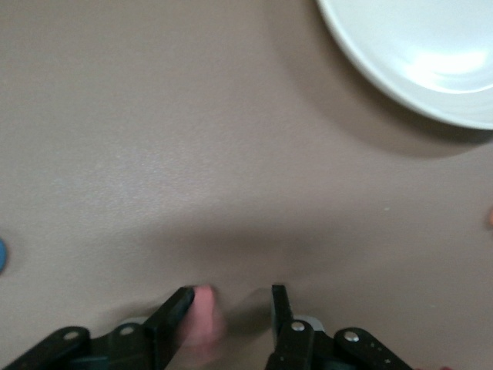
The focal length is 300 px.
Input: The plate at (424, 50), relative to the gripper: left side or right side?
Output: Right.
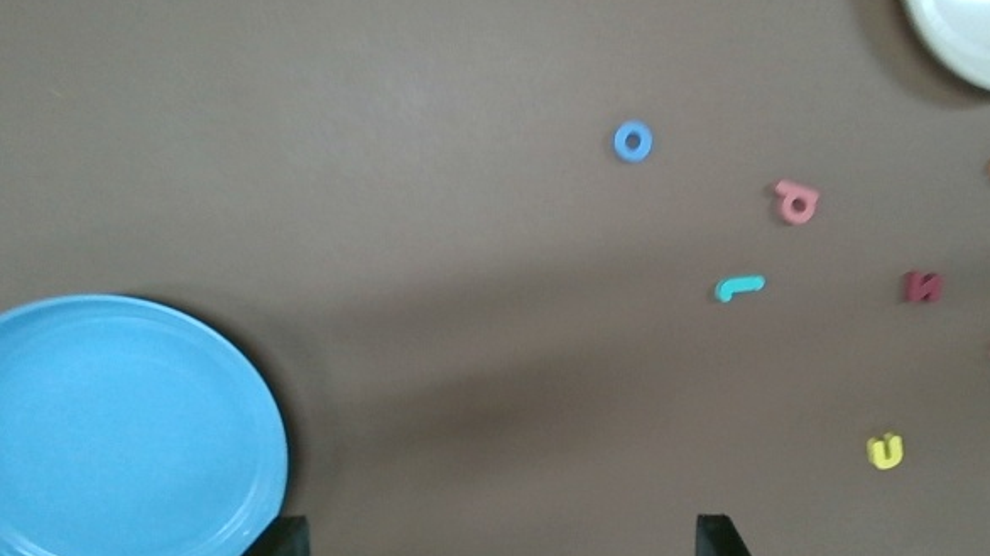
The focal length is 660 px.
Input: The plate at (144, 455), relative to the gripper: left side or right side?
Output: Left.
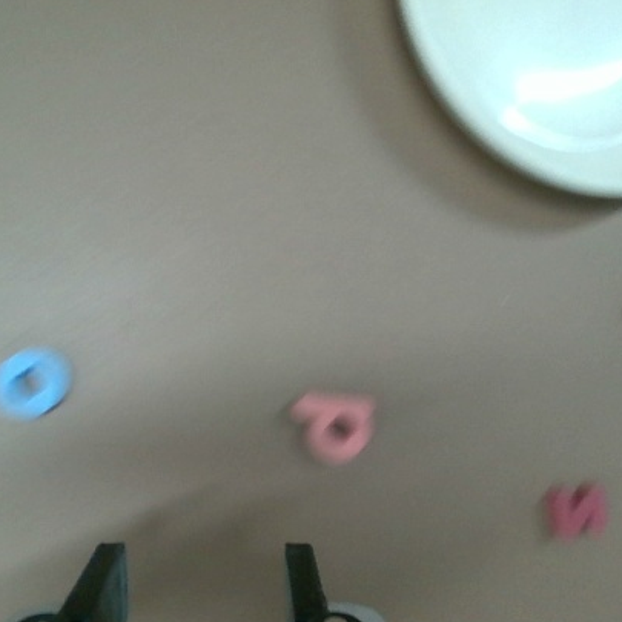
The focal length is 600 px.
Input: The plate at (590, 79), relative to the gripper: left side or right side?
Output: Right.
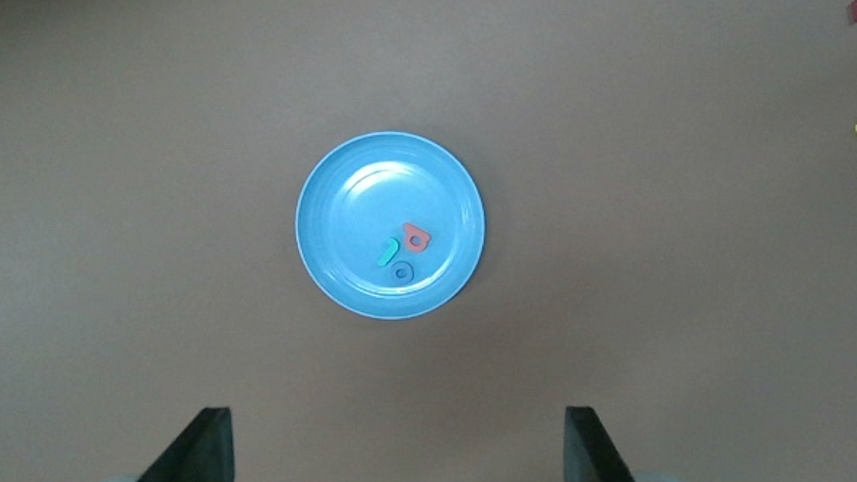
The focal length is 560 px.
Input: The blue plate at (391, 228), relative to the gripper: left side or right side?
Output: Left.
